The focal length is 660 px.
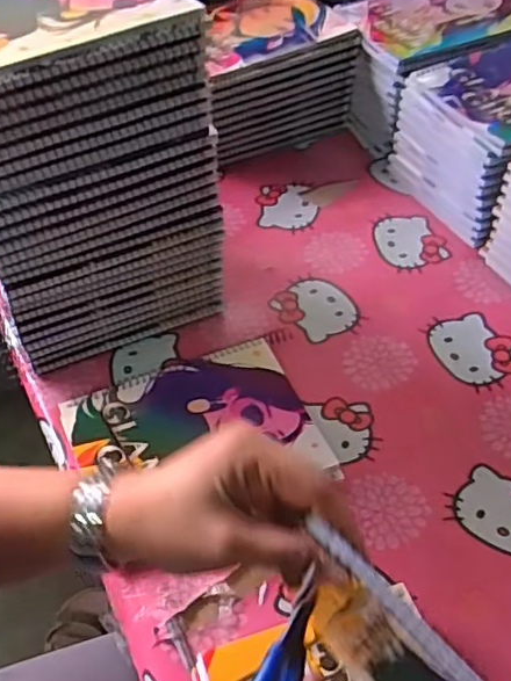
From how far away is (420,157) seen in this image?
76.5 cm

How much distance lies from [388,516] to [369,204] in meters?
0.385

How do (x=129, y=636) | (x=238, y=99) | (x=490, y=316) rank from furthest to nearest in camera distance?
(x=238, y=99) > (x=490, y=316) > (x=129, y=636)

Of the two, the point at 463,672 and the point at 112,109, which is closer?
the point at 463,672

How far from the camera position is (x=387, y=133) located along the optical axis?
2.716 feet

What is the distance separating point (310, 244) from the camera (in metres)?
0.735

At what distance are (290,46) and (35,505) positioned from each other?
0.652m

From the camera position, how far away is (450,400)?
0.605 meters

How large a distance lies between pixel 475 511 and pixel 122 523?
32.4 centimetres

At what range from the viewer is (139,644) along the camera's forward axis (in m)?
0.458

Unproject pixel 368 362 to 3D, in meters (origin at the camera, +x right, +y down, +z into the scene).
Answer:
(0.102, 0.024, 0.632)

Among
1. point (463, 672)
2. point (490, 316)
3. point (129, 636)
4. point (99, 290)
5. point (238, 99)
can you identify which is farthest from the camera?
point (238, 99)

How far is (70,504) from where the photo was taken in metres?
0.328

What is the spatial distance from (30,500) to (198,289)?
0.338 metres

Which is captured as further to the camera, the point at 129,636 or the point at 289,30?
the point at 289,30

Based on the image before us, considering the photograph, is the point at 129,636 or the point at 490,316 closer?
the point at 129,636

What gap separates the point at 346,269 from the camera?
2.341 feet

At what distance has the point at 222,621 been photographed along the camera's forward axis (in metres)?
0.469

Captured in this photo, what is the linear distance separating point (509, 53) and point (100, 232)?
1.634ft

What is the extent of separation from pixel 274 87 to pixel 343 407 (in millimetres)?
414

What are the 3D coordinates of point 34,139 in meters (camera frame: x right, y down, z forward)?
(-0.158, -0.140, 0.466)

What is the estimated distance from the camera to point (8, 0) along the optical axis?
1.591ft

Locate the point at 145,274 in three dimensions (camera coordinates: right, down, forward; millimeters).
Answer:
(-100, -57, 590)
